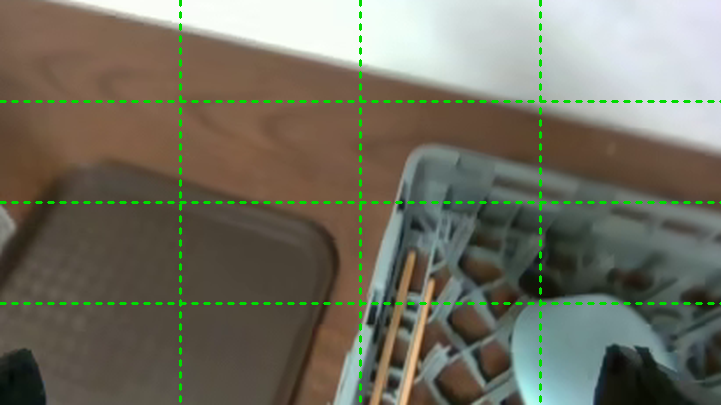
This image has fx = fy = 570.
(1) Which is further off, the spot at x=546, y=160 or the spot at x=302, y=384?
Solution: spot at x=546, y=160
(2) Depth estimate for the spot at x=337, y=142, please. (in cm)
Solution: 60.1
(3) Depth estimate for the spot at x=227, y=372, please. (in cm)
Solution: 47.8
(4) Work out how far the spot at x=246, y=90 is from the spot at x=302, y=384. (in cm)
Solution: 32.7
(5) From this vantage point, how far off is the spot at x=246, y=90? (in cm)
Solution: 62.8
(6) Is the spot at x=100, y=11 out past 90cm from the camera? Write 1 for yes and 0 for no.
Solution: 0
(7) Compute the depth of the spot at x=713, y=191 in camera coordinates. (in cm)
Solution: 59.5
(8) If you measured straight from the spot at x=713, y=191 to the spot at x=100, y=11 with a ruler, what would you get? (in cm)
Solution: 71.6
